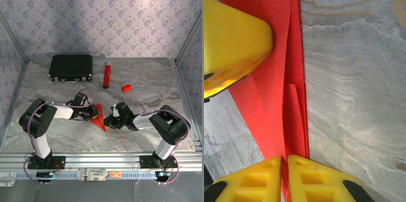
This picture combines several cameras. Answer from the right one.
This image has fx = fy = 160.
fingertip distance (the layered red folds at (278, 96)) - 3.8 cm
